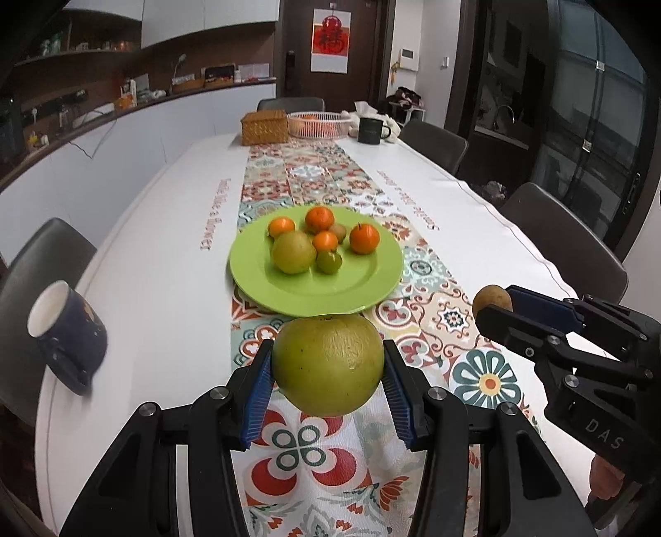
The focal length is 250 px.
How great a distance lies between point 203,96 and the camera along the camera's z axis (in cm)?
127.7

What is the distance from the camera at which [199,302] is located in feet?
0.884

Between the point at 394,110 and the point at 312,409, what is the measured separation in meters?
2.350

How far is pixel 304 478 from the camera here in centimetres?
15.1

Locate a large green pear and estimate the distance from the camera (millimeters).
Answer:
(329, 364), 84 millimeters

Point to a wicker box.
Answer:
(265, 126)

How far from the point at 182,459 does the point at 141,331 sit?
15.5cm

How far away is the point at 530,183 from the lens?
0.429 m

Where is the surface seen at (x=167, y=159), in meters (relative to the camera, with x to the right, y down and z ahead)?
(-1.224, -0.931, 1.501)

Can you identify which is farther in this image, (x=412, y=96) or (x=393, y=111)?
(x=393, y=111)

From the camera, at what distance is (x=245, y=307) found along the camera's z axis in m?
0.269

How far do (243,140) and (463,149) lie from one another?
0.715 m

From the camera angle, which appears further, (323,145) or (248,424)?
(323,145)

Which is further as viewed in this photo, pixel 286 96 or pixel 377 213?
pixel 286 96

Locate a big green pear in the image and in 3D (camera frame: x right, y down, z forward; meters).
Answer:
(292, 252), at (-0.038, -0.031, 0.275)

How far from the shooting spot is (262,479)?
5.81 inches

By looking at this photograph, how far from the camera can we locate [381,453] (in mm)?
169

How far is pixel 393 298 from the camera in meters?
0.291

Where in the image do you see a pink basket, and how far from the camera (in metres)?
(319, 123), 0.757 metres

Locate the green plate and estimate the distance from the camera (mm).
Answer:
(372, 275), 301 mm

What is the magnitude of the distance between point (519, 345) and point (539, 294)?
0.049m

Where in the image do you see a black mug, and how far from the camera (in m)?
(371, 129), 0.765 m

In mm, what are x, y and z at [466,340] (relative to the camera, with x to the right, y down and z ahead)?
(156, 67, 251)
